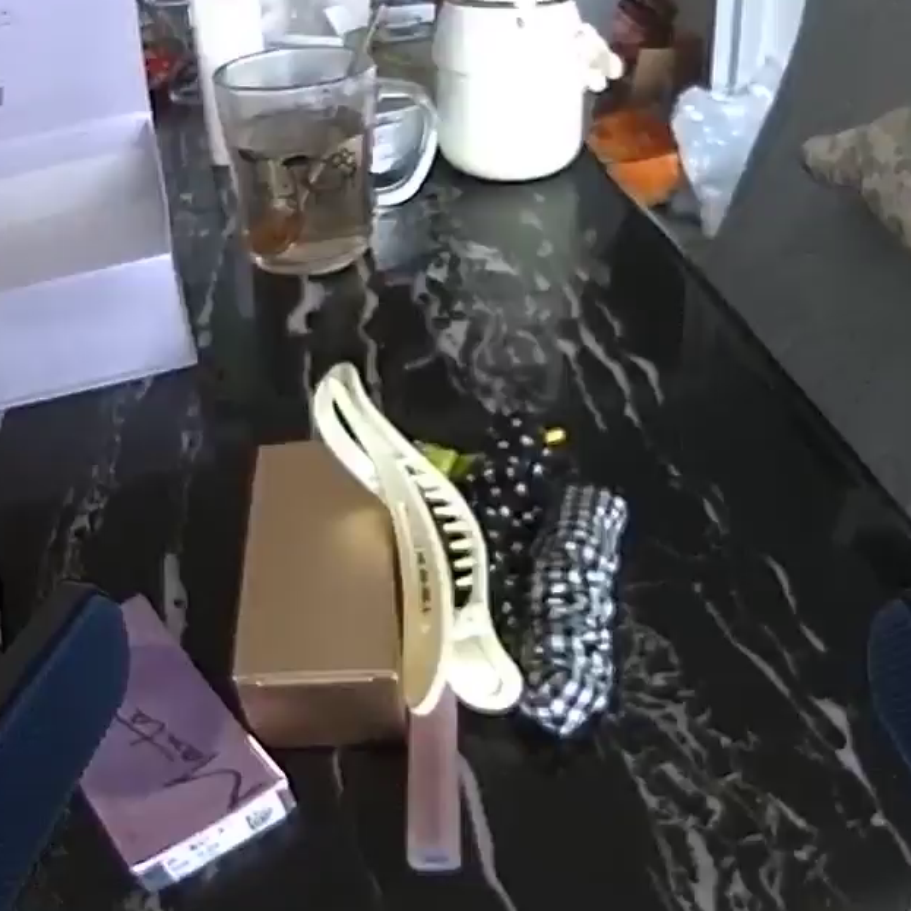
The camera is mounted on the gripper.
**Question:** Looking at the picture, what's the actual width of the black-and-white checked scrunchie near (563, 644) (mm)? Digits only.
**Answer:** 28

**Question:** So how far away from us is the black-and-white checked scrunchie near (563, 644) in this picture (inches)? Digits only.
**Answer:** 9.4

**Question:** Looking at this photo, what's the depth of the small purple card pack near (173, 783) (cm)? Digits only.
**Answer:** 20.9

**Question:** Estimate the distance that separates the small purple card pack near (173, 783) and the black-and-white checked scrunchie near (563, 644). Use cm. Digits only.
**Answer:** 11.5

